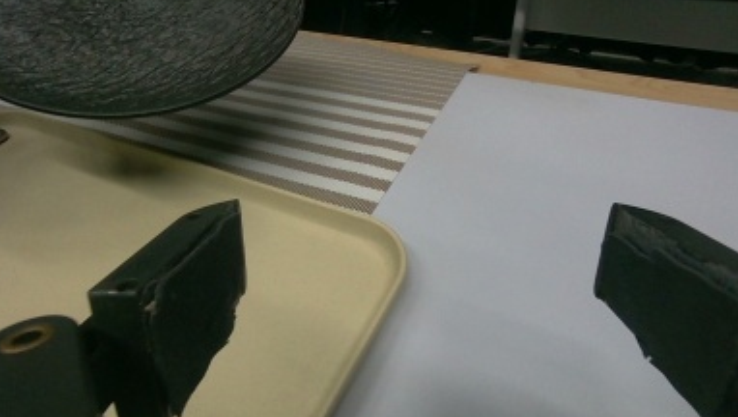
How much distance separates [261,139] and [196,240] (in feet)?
0.828

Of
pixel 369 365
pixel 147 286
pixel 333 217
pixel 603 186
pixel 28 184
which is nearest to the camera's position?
pixel 147 286

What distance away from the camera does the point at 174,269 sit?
6.9 centimetres

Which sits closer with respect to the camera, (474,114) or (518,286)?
(518,286)

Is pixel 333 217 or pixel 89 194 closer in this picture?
pixel 333 217

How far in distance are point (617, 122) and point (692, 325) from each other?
29.3 centimetres

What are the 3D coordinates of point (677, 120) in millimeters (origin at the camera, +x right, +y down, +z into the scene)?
(234, -67, 311)

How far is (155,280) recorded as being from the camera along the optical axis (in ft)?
0.213

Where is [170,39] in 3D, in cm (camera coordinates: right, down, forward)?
(-14.4, -12.3, 30.4)

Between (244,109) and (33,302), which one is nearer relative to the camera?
(33,302)

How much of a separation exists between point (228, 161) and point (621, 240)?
0.266m

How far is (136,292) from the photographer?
0.202 ft

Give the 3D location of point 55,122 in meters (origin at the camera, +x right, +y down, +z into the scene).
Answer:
(-0.245, -0.067, 0.329)

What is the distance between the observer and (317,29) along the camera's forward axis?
5.051ft

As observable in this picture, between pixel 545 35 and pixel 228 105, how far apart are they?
5.466ft

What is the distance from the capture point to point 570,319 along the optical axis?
188 mm

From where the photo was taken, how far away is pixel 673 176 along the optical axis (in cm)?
26.0

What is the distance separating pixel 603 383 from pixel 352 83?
305 mm

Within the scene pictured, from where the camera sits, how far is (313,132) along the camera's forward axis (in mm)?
322

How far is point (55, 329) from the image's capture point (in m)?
0.062

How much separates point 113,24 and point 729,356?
374 millimetres

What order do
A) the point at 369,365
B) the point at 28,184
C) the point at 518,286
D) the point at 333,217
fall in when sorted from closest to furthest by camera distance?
the point at 369,365, the point at 518,286, the point at 333,217, the point at 28,184

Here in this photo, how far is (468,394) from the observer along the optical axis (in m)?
0.166
